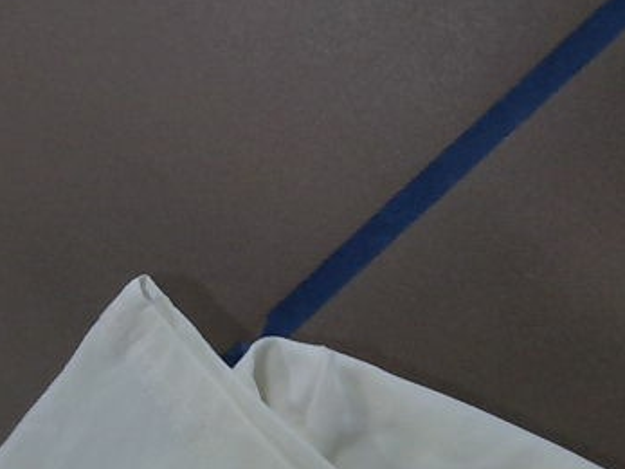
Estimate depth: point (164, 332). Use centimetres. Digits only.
25.9
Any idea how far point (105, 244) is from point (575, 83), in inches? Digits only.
6.1
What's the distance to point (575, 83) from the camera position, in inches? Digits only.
9.7
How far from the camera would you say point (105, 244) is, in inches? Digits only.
10.9
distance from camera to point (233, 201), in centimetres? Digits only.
26.8
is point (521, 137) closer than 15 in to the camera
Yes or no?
Yes.
